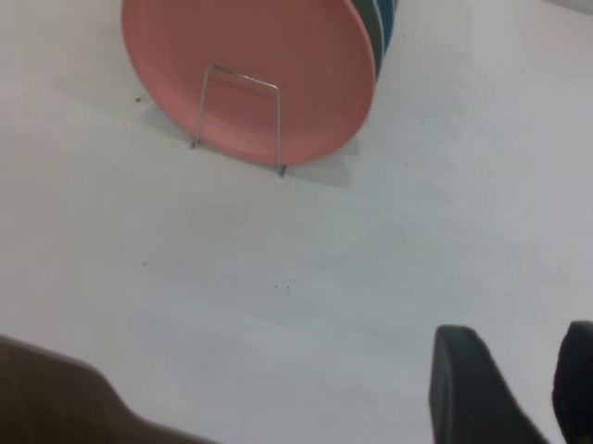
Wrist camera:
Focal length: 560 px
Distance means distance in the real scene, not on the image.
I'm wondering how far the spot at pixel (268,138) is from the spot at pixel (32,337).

9.8 in

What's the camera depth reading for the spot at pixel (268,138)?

19.8 in

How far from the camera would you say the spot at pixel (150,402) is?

15.7 in

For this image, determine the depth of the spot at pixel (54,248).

17.5 in

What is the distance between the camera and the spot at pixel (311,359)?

16.9 in

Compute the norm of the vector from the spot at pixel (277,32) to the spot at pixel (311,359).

9.9 in

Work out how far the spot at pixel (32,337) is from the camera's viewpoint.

16.1 in

